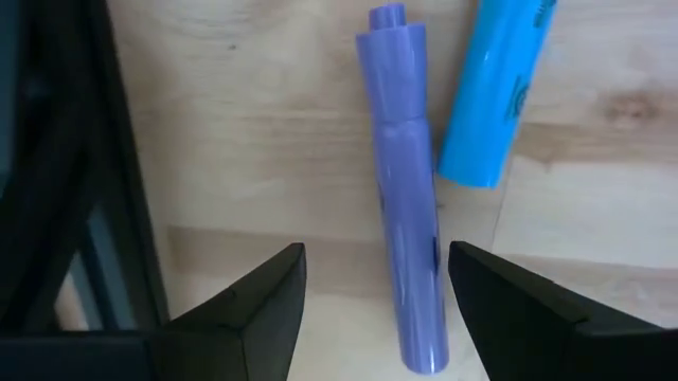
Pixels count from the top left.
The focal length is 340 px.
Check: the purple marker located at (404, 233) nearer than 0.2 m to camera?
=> Yes.
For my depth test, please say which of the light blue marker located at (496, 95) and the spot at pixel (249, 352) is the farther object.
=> The light blue marker located at (496, 95).
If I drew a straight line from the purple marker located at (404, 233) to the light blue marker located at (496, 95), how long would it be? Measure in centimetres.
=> 4.5 cm.
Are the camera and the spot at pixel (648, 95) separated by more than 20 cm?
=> No.
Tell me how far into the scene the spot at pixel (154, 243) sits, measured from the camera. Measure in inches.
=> 5.1 in.
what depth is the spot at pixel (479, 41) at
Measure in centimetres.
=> 8.6 cm.
